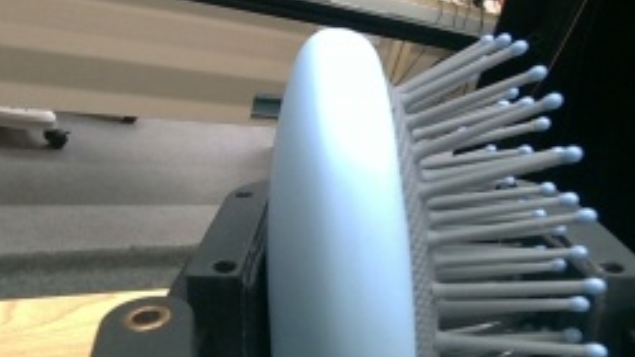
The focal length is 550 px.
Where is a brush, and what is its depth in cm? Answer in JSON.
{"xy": [370, 254], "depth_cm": 6.8}
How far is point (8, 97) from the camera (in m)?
1.146
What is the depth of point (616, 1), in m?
1.217
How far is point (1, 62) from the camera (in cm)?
110.0
